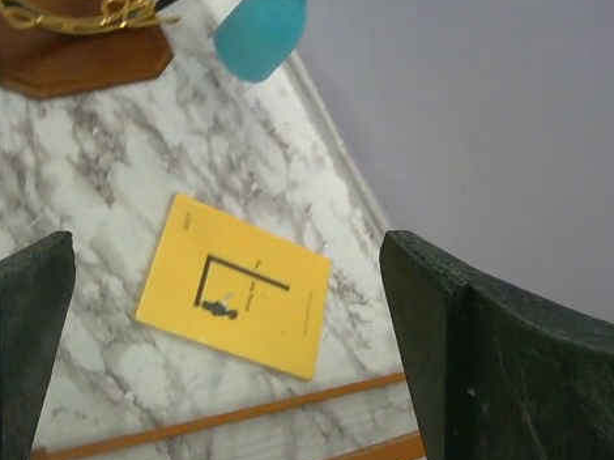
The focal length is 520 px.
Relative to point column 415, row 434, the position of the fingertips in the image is higher.
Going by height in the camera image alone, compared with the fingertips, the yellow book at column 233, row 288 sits lower.
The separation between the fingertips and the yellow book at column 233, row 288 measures 43.2 cm.
